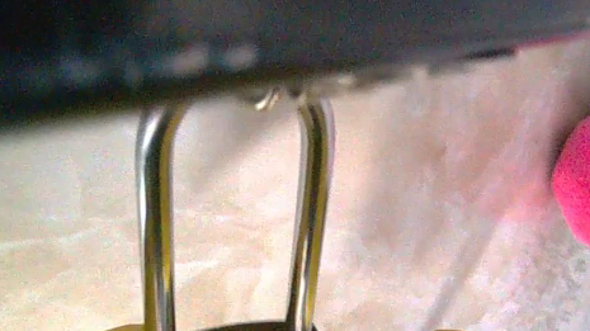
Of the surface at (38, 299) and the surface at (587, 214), the surface at (587, 214) is higher.
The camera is 10.0 centimeters above the table.
